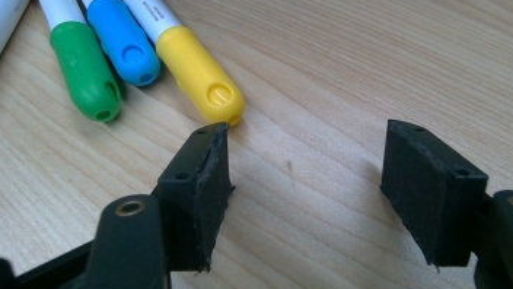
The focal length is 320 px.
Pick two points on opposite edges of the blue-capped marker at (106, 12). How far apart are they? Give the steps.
Physical size: about 1.6 cm
Edges: (90, 22), (122, 3)
Size in pixels = sqrt((122 - 90)^2 + (22 - 3)^2) = 37 px
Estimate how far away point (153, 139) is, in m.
0.12
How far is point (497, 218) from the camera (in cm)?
5.7
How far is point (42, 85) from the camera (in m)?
0.13
